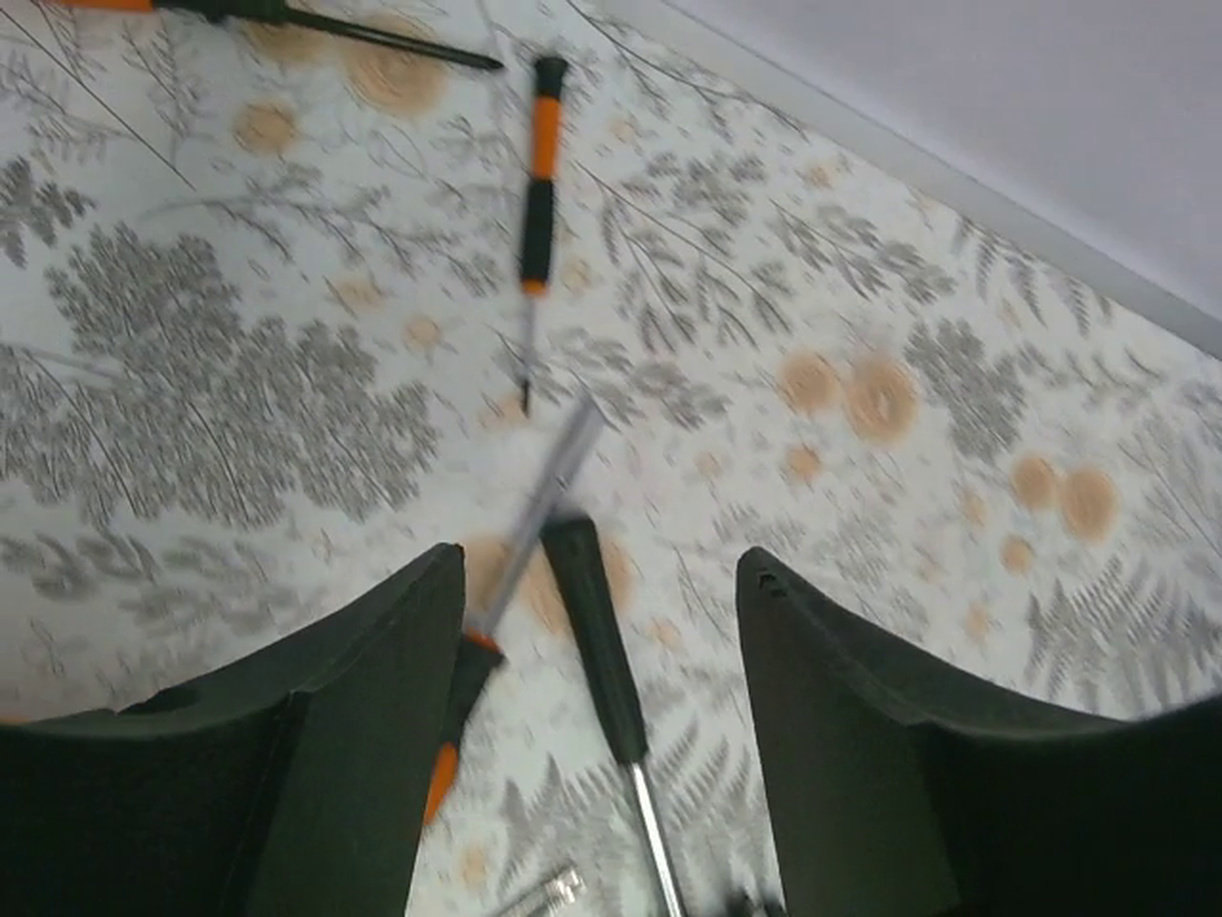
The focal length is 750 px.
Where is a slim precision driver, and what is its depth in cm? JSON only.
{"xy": [548, 67], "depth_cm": 29.5}
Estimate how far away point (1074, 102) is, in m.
0.303
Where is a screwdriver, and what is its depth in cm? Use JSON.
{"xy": [569, 539], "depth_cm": 29.8}
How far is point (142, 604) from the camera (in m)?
0.262
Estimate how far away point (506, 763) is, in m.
0.304
